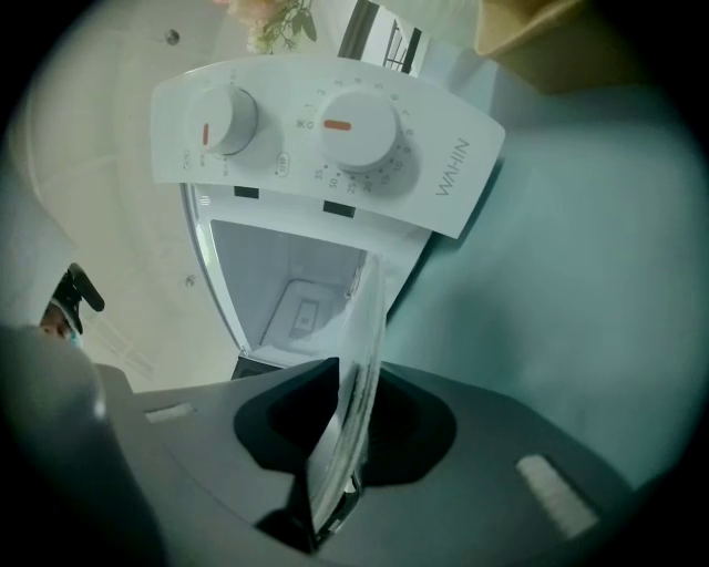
Input: How far does the camera sit from the control panel at column 322, row 137, in metres? Tell me briefly.
Output: Maybe 0.058 metres.
Input: closest to cam between the spot at column 234, row 309 and the spot at column 244, row 183? Answer in a sentence.
Output: The spot at column 244, row 183 is in front.
